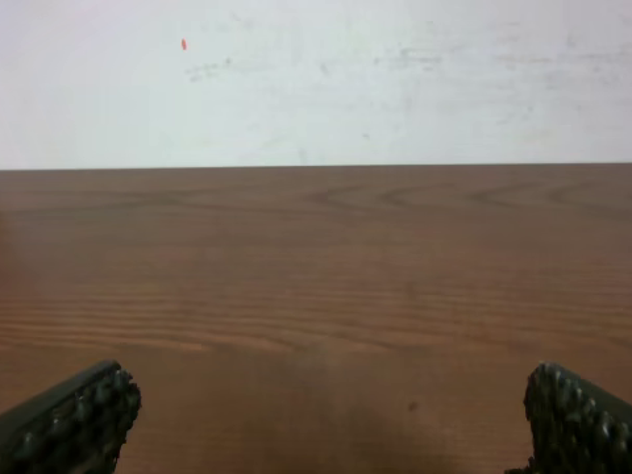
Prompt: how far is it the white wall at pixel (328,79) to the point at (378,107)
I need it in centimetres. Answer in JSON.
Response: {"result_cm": 7.5}

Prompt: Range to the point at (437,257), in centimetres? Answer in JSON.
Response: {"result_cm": 41.3}

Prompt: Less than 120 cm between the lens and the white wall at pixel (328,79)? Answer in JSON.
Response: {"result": true}

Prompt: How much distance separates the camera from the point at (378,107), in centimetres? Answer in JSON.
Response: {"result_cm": 56.4}

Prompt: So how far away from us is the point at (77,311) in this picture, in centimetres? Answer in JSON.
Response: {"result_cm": 37.4}

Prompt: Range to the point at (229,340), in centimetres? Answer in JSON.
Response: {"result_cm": 33.5}

